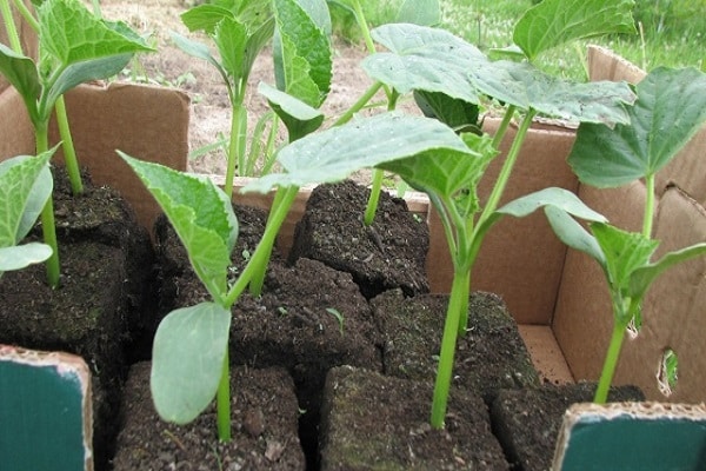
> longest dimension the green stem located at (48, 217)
2.1in
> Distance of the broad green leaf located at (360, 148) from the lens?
11.8in
